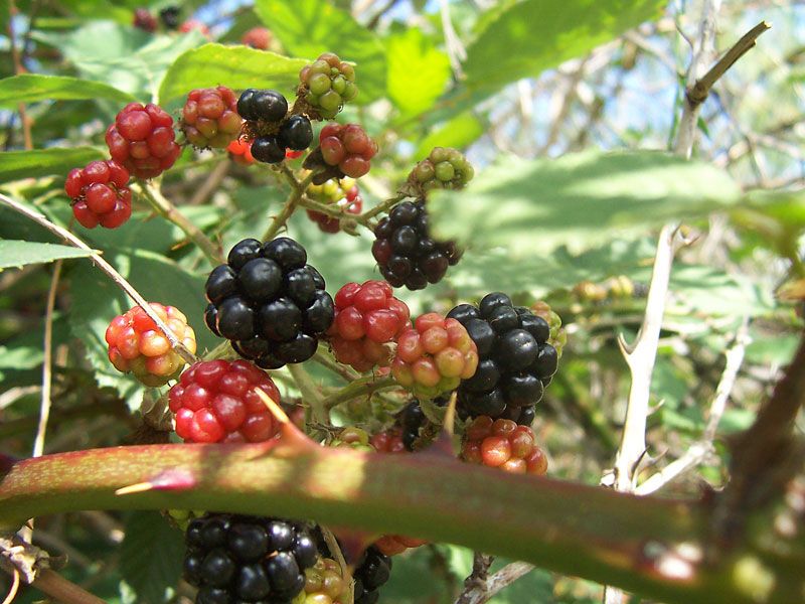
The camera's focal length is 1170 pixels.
Q: The thorn seen at (162,483): less than 0.2 m from camera? Reply YES or NO.
A: YES
Q: The blackberry stem seen at (179,220): less than 0.3 m from camera? Reply YES or NO.
A: YES
Q: The spot at pixel (475,85): less than 0.54 m from camera? Reply YES or NO.
A: YES
Q: The spot at pixel (322,461): less than 0.2 m from camera? Reply YES or NO.
A: YES
Q: The spot at pixel (567,21): less than 0.1 m from camera? Reply YES or NO.
A: NO
